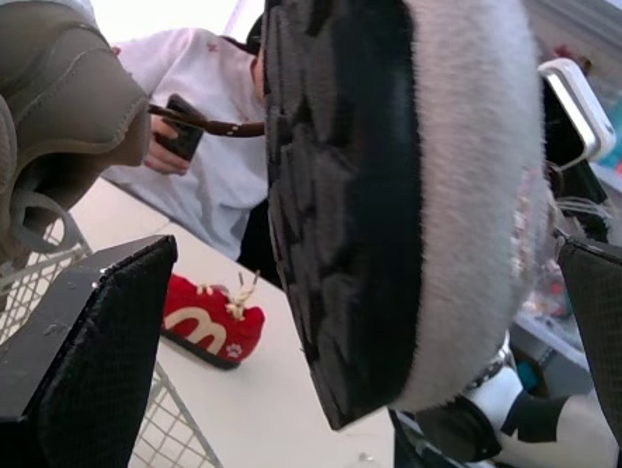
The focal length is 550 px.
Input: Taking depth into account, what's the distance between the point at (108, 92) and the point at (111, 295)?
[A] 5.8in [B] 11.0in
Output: A
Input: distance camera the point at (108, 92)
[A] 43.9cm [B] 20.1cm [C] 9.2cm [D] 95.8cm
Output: B
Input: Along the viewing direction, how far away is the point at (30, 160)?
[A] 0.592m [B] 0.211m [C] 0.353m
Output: B
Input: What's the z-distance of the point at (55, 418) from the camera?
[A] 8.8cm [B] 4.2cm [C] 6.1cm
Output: C
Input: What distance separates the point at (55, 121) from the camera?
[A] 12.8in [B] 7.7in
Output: B
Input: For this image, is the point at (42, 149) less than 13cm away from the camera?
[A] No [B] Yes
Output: A
